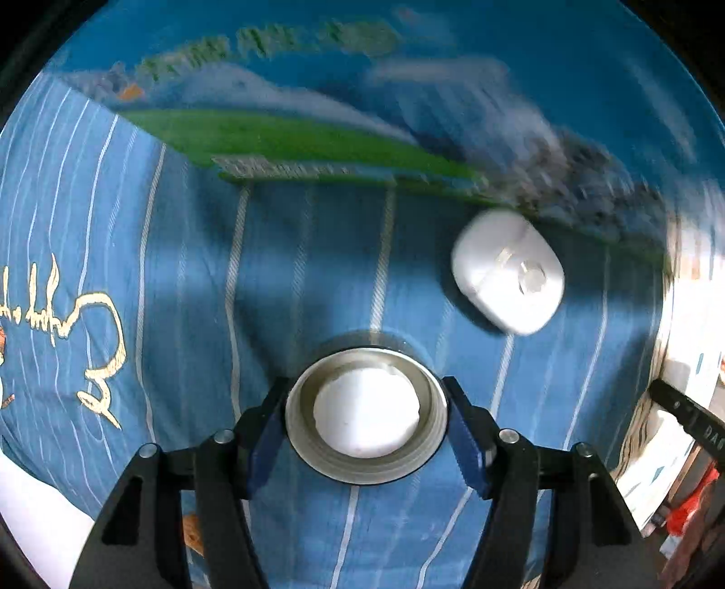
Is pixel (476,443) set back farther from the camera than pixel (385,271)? no
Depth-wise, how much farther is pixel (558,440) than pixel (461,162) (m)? Something like 0.042 m.
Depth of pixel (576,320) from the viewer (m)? I'd estimate 0.107 m.
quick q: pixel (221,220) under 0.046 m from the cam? no
